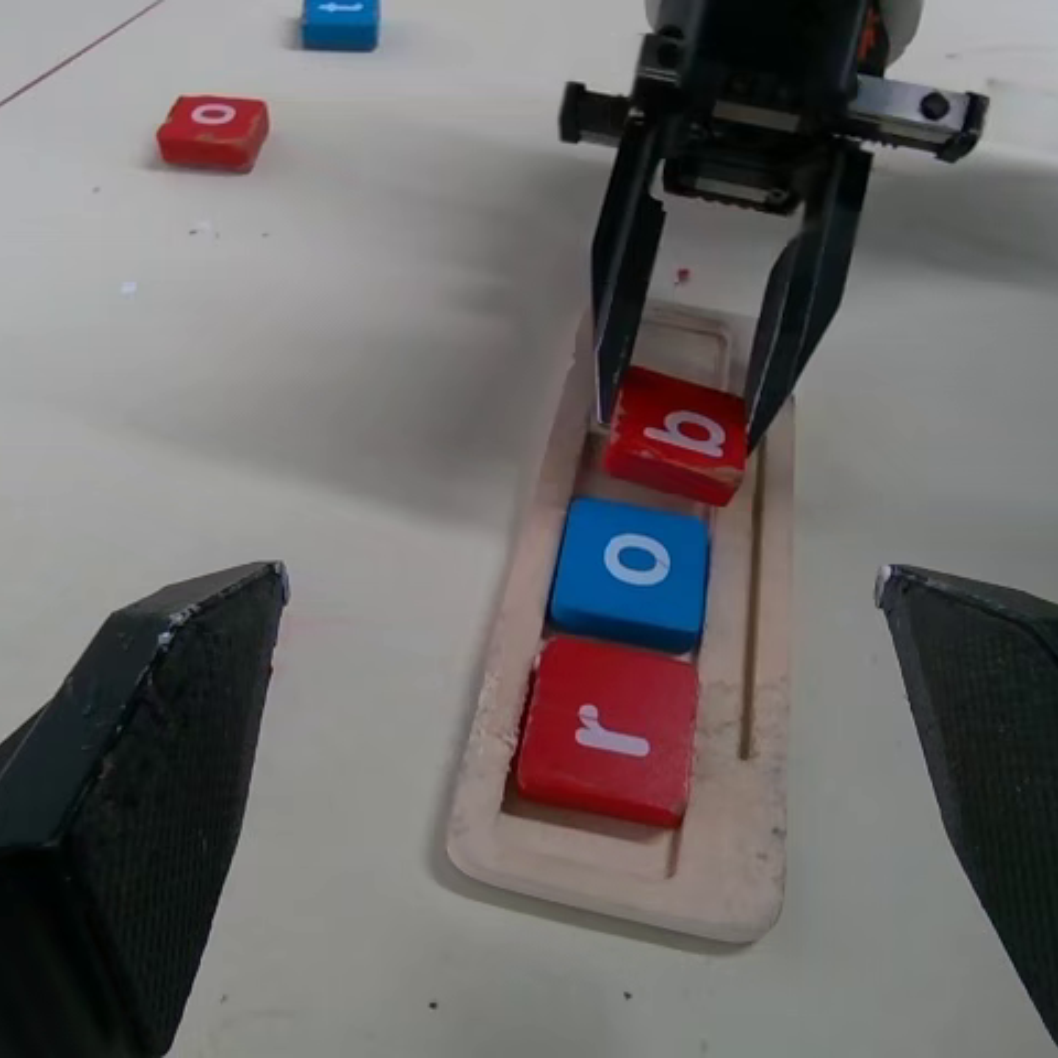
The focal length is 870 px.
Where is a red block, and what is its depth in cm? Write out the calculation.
Location: (609, 726)
Edge pixels: (527, 713), (691, 746)
Apparent span = sqrt((691 - 527)**2 + (746 - 713)**2) = 167 px
Real span ~ 3.0 cm
Distance = focal length * real span / apparent span = 870 * 3.0 / 167 = 15.6 cm
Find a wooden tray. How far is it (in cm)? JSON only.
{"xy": [708, 880], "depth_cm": 14.5}
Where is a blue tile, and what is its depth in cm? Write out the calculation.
Location: (629, 578)
Edge pixels: (558, 560), (703, 588)
Apparent span = sqrt((703 - 558)**2 + (588 - 560)**2) = 148 px
Real span ~ 3.1 cm
Distance = focal length * real span / apparent span = 870 * 3.1 / 148 = 18.2 cm
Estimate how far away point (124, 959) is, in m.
0.064
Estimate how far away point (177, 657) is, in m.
0.074
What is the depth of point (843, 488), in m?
0.212
